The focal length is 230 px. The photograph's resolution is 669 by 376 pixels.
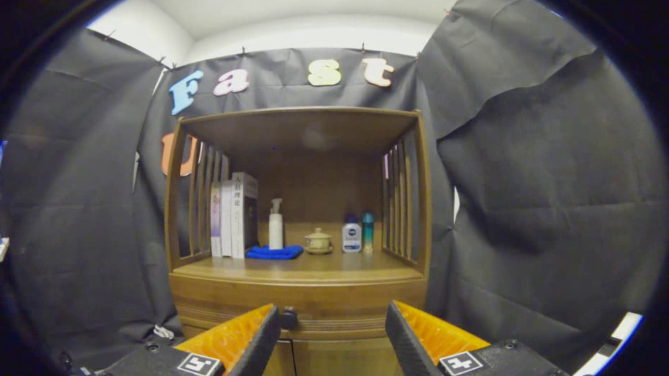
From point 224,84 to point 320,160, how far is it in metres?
0.700

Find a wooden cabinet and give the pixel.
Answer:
(300,298)

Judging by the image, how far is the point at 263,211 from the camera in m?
0.703

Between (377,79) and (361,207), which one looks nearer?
(361,207)

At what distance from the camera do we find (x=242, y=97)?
0.891 metres

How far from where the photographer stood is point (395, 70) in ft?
3.196

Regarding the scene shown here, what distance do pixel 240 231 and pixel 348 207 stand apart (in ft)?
1.108

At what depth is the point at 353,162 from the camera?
0.750m

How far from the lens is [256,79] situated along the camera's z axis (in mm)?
914

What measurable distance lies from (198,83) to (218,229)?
2.982ft

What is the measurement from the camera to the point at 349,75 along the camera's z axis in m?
0.951

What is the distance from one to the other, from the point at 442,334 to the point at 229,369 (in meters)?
0.102

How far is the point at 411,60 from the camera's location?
996mm

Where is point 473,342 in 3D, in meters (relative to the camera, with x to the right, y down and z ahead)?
(0.066, 0.079, 0.066)

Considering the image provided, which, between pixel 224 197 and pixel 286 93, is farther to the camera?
pixel 286 93

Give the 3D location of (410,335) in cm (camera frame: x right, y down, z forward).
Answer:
(3.9, 8.4, 8.7)

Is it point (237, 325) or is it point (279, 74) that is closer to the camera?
point (237, 325)

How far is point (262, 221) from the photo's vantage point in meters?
0.696
